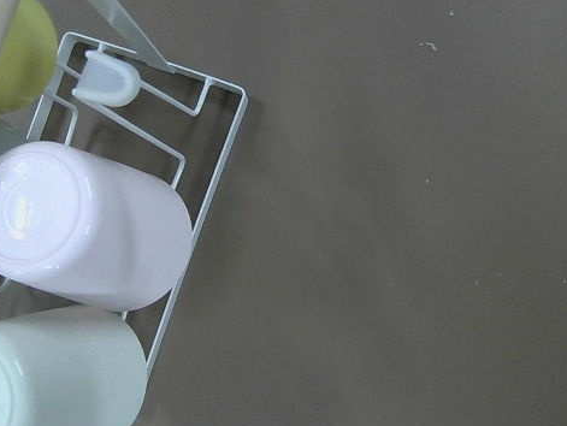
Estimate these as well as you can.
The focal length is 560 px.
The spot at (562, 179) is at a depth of 36 centimeters.
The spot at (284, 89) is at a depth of 38 centimeters.
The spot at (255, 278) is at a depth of 37 centimeters.
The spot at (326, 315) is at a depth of 36 centimeters.
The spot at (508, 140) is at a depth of 37 centimeters.
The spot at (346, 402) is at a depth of 36 centimeters.
